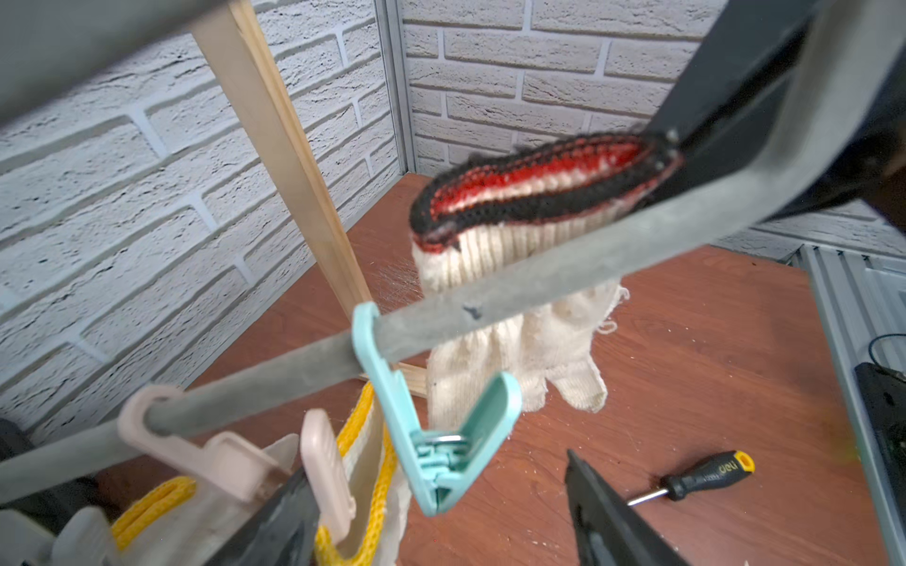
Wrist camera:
> sideways and vertical correction to aim the gripper at the pink clip seen at (322, 461)? Answer in inches.
For the TCP to aim directly at the pink clip seen at (322, 461), the required in-plane correction is 1.3 inches to the left and 0.6 inches up.
> So how far away from us is the pink clip seen at (322, 461) in this picture? Answer in inches.
Looking through the camera, the pink clip seen at (322, 461) is about 3.2 inches away.
